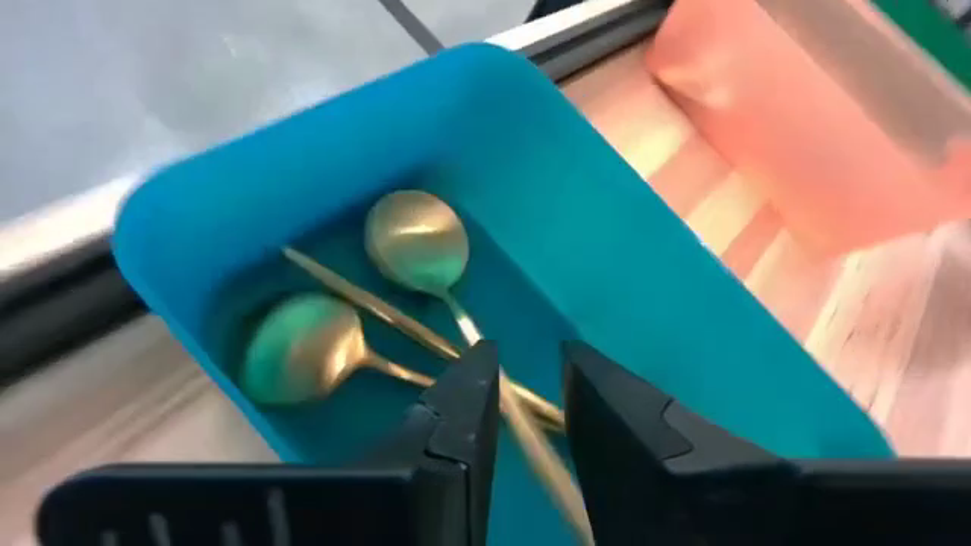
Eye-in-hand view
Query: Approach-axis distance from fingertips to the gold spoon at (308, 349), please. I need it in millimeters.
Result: 32 millimeters.
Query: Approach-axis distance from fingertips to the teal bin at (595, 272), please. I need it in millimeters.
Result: 83 millimeters.
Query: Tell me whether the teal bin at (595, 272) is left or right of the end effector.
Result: Right.
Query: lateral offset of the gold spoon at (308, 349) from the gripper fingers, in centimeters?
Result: Left by 6.3 centimeters.
